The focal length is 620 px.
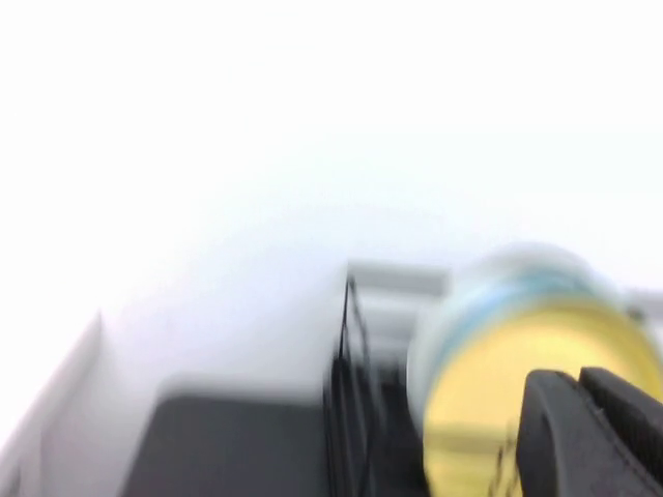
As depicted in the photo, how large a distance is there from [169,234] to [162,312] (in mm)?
91

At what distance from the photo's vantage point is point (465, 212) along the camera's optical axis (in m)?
0.660

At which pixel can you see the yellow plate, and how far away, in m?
(498, 383), 0.505 m

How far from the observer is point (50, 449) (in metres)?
0.738

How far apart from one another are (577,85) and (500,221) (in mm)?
151

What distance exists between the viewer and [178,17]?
59.5cm

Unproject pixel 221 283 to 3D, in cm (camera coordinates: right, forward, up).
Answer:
(-11.6, 68.1, -2.9)

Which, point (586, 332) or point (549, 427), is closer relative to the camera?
point (549, 427)

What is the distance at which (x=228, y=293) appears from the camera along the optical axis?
685 millimetres

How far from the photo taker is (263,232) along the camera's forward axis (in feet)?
2.178

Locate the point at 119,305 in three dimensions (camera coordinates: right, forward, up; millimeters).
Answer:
(-228, 687, -54)

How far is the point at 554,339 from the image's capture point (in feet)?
1.659

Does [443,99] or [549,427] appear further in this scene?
[443,99]

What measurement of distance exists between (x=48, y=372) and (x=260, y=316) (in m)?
0.218

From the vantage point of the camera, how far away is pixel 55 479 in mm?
749

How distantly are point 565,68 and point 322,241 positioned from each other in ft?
0.966

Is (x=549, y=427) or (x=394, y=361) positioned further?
(x=394, y=361)

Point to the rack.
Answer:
[350,341]

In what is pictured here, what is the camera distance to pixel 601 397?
0.323 feet
